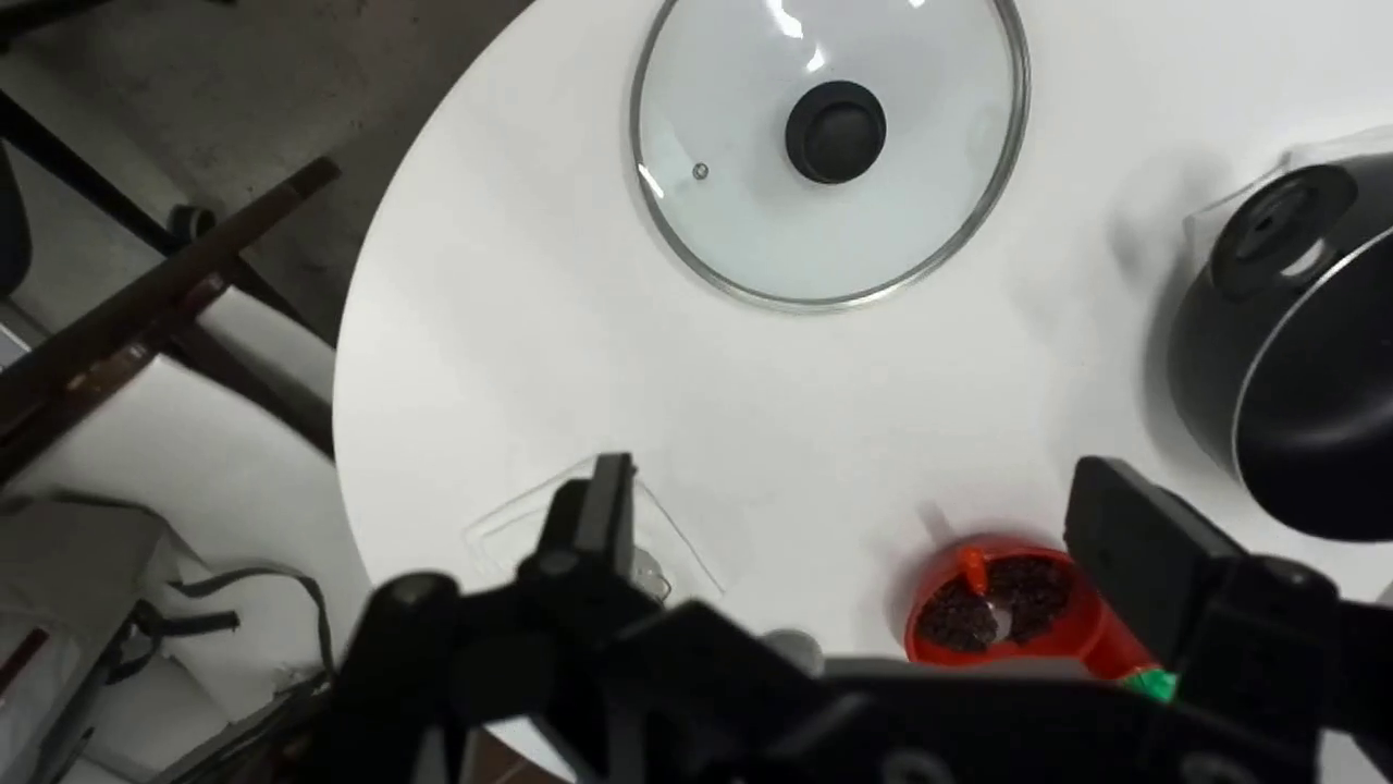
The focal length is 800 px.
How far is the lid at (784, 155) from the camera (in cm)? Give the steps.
True size ≈ 24.0 cm
Edges: (636, 155), (1015, 155)
Apparent size = 1015 - 636 = 379 px
Distance = focal length × true size / apparent size = 800 × 24.0 / 379 = 50.7 cm
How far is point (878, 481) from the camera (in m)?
0.641
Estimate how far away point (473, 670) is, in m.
0.108
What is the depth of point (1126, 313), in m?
0.571
